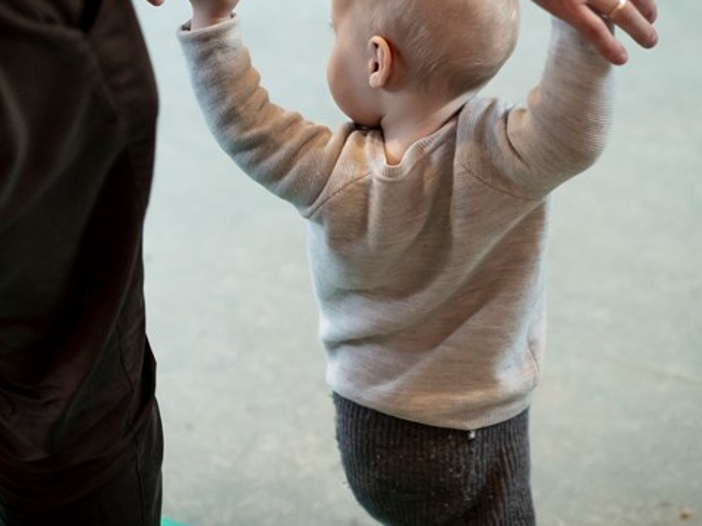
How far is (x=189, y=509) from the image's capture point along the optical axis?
1.55 m

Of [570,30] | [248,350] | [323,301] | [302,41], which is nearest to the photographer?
[570,30]

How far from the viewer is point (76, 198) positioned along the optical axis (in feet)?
2.65

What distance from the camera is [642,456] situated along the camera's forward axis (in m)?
1.63

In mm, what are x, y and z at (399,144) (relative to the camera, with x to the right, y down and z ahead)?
(40, -98, 1083)

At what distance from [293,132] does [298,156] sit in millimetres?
21

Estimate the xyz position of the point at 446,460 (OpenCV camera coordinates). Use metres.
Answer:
(0.08, 0.17, 1.14)

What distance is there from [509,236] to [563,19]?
0.80 feet

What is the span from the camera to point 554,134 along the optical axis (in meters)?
0.98

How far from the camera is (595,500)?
1.56 metres

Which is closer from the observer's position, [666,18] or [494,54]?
[494,54]

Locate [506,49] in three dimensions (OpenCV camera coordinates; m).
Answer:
(0.13, -0.17, 1.07)

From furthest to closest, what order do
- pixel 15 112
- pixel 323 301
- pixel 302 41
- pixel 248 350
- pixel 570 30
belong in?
pixel 302 41, pixel 248 350, pixel 323 301, pixel 570 30, pixel 15 112

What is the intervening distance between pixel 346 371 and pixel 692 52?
1758 millimetres

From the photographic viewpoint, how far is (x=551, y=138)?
0.98m

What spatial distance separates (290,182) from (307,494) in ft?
1.97

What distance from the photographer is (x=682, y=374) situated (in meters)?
1.78

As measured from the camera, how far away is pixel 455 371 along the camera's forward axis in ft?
3.67

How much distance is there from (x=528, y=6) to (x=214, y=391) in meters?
1.58

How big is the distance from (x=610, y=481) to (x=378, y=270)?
24.6 inches

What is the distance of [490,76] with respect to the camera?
110 centimetres

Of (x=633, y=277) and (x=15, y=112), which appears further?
(x=633, y=277)

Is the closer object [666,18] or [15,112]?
[15,112]
